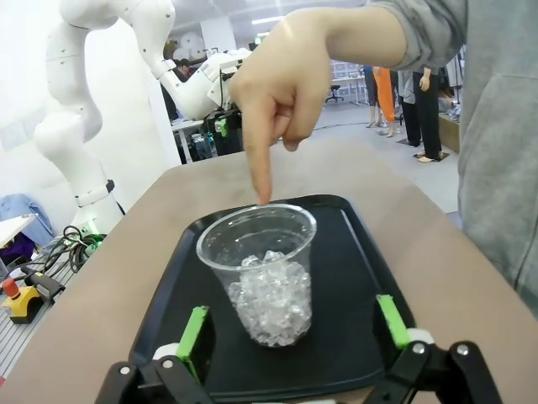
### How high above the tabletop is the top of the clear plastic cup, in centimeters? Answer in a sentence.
It reaches 10.9 centimeters.

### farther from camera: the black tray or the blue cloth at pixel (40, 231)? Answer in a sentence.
It would be the blue cloth.

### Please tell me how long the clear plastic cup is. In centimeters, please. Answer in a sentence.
I make the clear plastic cup about 11.4 centimeters.

